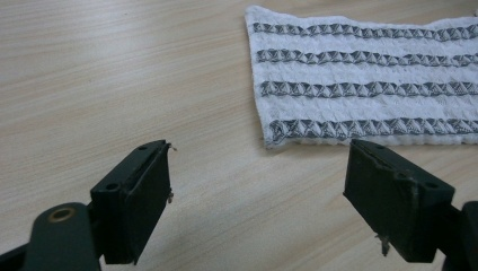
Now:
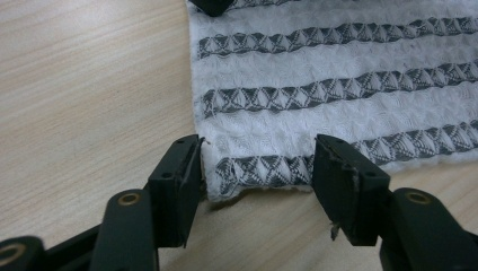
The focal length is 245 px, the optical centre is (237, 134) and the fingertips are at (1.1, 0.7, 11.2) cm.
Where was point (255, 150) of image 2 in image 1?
[296, 117]
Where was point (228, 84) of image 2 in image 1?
[278, 79]
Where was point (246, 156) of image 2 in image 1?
[290, 119]
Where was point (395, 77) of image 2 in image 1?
[392, 87]
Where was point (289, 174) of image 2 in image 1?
[319, 131]
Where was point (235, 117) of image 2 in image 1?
[282, 99]
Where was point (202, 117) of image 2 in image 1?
[260, 96]
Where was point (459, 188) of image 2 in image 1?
[439, 162]
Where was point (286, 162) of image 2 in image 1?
[318, 124]
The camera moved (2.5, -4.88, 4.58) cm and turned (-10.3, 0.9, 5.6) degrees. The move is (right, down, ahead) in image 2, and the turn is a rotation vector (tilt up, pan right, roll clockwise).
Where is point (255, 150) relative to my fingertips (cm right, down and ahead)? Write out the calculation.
In image 1: (296, 117)
Lens distortion: small
Corrected for the turn = (296, 117) rotated by (10.3, -0.9, -5.6) degrees = (290, 66)
Disparity in y = 66 - 150 = -84 px
Pixels from centre = 66 - 134 = -68 px
Depth = (focal length * move down - pixels from centre * move ahead) / disparity = (245 * (-4.88) - (-68) * 4.58) / (-84) = (-1195.6 - (-311.44)) / (-84) = -884.16 / (-84) = 10.5 cm
Right of the camera = (x - centre x) * depth / focal length = (255 - 237) * 10.5 / 245 = 0.8 cm
Down from the camera = (y - centre y) * depth / focal length = (150 - 134) * 10.5 / 245 = 0.7 cm
From the fingertips = (right, down, depth) - fingertips = (0.8, 0.7, 10.5) - (1.1, 0.7, 11.2) = (-0.3, 0.0, -0.7) cm
Is that point where the fingertips would close? yes
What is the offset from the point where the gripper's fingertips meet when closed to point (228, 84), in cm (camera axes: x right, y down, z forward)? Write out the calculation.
In image 1: (278, 79)
Lens distortion: small
Corrected for the turn = (278, 79) rotated by (10.3, -0.9, -5.6) degrees = (268, 27)
Disparity in y = 27 - 84 = -57 px
Pixels from centre = 27 - 134 = -107 px
Depth = (focal length * move down - pixels from centre * move ahead) / disparity = (245 * (-4.88) - (-107) * 4.58) / (-57) = (-1195.6 - (-490.06)) / (-57) = -705.54 / (-57) = 12.4 cm
Right of the camera = (x - centre x) * depth / focal length = (228 - 237) * 12.4 / 245 = -0.5 cm
Down from the camera = (y - centre y) * depth / focal length = (84 - 134) * 12.4 / 245 = -2.5 cm
From the fingertips = (right, down, depth) - fingertips = (-0.5, -2.5, 12.4) - (1.1, 0.7, 11.2) = (-1.6, -3.2, 1.2) cm
Is that point where the fingertips would close? no
